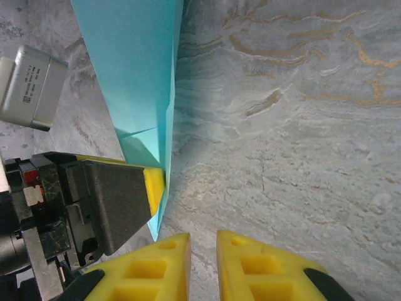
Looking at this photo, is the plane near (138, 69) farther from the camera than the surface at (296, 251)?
yep
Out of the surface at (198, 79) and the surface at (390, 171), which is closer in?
The surface at (390, 171), I think.
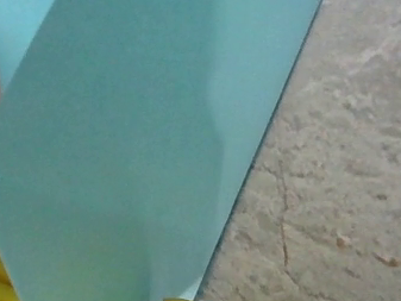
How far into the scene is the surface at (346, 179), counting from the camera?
I'd say 80 mm.
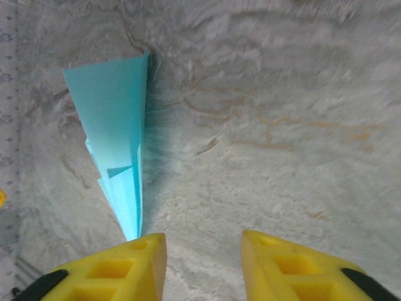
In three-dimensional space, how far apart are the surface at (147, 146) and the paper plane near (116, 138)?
roughly 32 mm
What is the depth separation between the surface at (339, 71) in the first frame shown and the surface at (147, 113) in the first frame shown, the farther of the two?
I'd say 70 mm.
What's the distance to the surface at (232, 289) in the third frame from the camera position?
I'd estimate 175 mm.
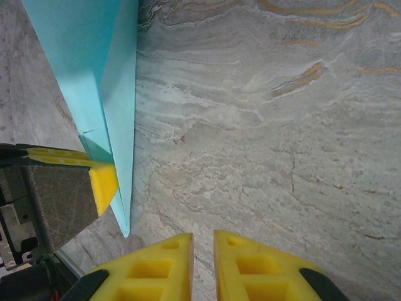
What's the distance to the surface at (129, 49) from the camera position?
The depth is 175 mm.
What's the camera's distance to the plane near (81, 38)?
I'd estimate 152 mm.
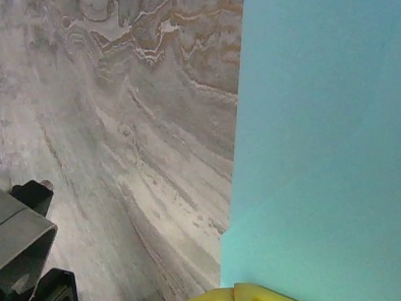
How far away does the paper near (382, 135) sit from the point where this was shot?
Its depth is about 59 mm.
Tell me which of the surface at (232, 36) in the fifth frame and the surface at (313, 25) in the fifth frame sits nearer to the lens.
The surface at (313, 25) in the fifth frame is the nearer one.
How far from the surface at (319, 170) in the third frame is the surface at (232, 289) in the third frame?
I get 106 mm.
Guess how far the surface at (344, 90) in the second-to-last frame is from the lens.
Roughly 92 mm from the viewpoint.
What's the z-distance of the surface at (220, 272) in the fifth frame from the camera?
110 mm.
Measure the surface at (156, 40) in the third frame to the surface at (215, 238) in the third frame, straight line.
It comes to 190 mm.
